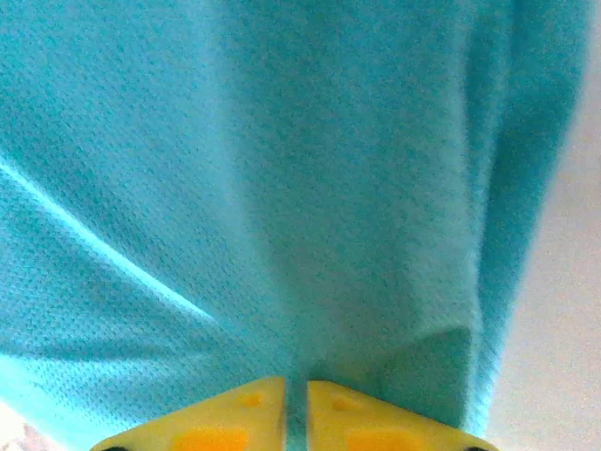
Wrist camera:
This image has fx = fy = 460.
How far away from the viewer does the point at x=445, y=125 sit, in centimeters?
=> Roughly 6.6 cm.
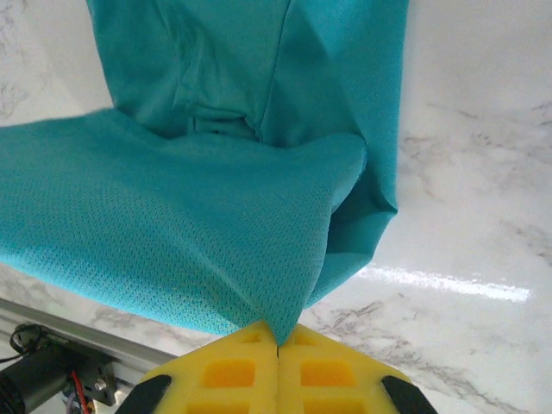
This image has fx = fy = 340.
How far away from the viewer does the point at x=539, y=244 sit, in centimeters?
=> Roughly 17.4 cm.
